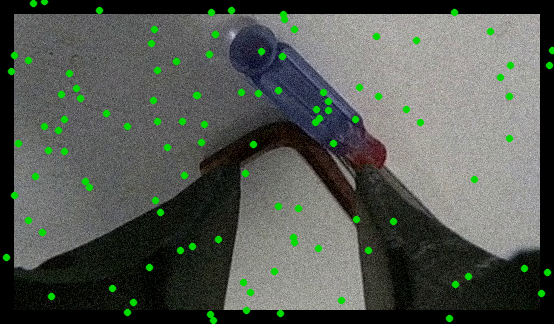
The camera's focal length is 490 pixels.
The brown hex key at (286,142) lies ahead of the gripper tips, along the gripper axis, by 2.3 centimetres.
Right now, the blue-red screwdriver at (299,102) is 2.6 centimetres from the gripper tips.
